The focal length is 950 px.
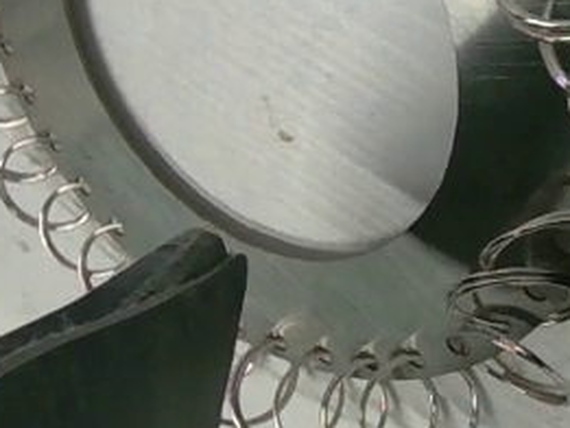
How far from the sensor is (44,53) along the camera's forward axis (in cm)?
20.2

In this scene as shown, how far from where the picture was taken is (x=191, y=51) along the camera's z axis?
0.596 ft

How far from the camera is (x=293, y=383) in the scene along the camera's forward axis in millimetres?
212

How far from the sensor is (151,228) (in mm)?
210

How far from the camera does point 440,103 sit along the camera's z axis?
0.499ft

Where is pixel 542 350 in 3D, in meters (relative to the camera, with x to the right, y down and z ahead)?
(0.045, 0.024, 0.164)

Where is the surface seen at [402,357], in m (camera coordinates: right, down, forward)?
(0.023, 0.027, 0.182)

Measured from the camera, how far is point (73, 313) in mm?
111

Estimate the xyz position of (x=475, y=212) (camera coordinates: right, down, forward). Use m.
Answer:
(0.032, 0.000, 0.155)

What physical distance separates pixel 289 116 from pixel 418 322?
0.146ft

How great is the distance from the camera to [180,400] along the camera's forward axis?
0.392 ft

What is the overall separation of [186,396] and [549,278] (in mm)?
63

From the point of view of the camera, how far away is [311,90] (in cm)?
16.8

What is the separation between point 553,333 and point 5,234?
150 millimetres

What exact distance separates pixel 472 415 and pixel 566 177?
0.063 metres

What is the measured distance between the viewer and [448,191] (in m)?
0.156

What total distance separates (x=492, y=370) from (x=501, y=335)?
0.43 inches
